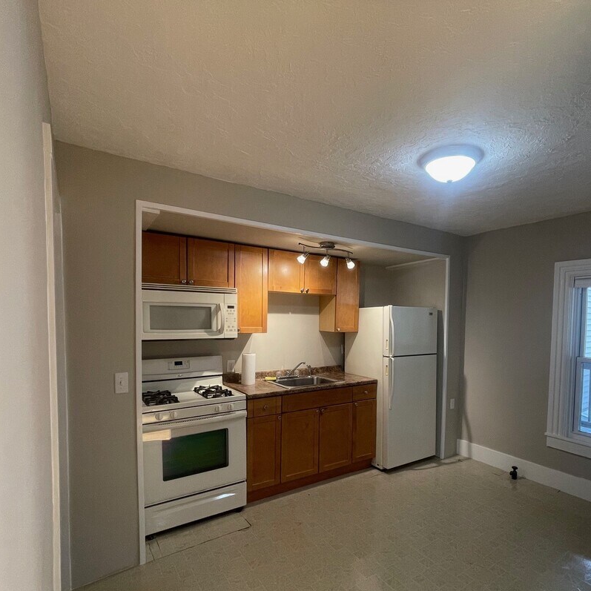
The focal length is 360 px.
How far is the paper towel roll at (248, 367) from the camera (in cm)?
331.8
